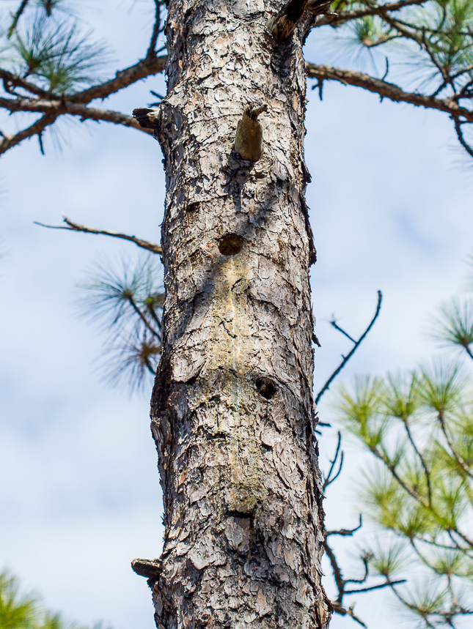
Camera distance of the dark silhouetted branch at pixel x=105, y=232? Measure in cm.
Answer: 182 cm
Camera distance of point x=309, y=523? Measure in cm.
Answer: 111 cm
Camera distance of point x=201, y=45? Measure in cm.
Answer: 135 cm
